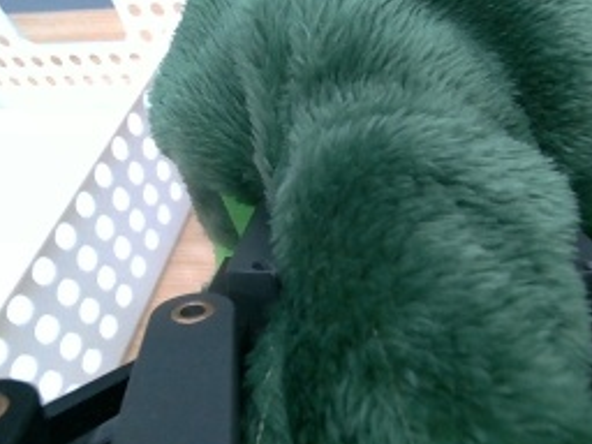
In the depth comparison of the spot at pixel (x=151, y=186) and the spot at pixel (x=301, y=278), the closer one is the spot at pixel (x=301, y=278).
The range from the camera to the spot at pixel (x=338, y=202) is 7.0 cm.
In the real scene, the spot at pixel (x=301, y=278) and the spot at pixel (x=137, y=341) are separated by 19.2 cm, point to point.
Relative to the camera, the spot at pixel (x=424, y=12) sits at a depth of 7.8 cm.
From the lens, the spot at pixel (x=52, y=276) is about 19.3 cm away.
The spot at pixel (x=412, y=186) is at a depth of 6.6 cm.
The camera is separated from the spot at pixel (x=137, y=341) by 24.4 cm.
